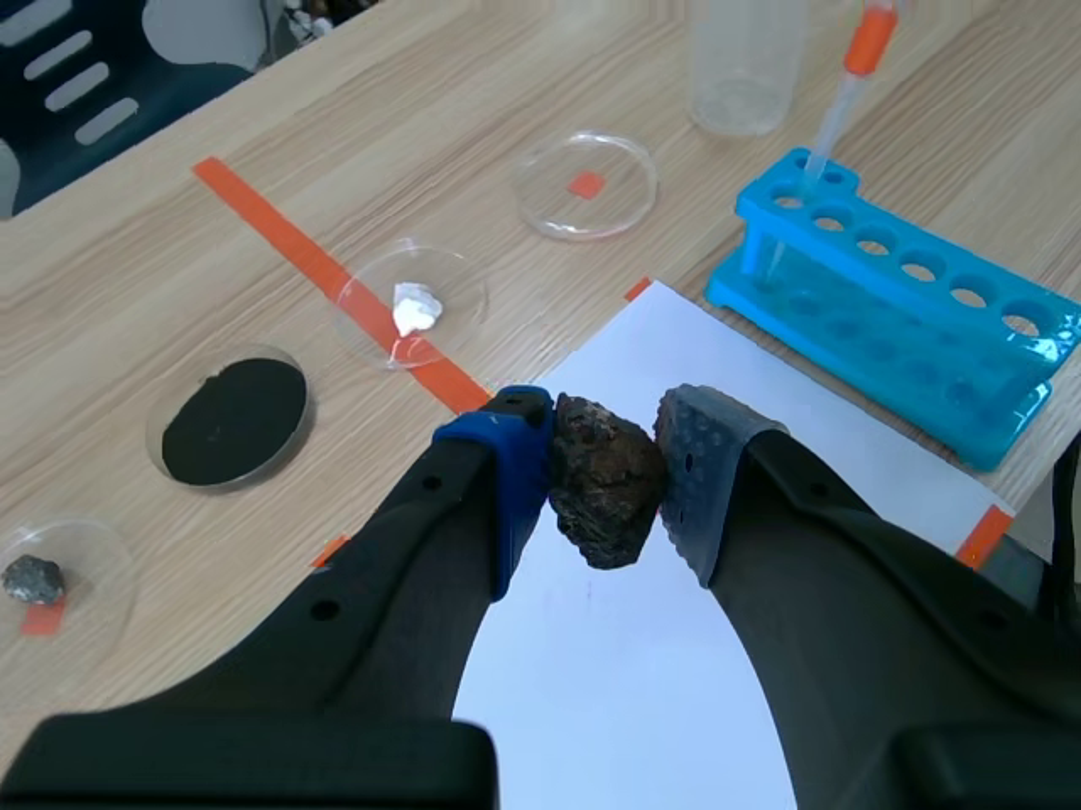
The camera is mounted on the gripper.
### I need the length of the dark mineral located at (610, 473).
3.4 centimeters.

### closer to camera: the blue tray or the dark mineral located at (610, 473)?
The dark mineral is nearer.

### What is the depth value of the smaller stone located at (31, 581)?
Roughly 30.1 centimeters from the viewpoint.

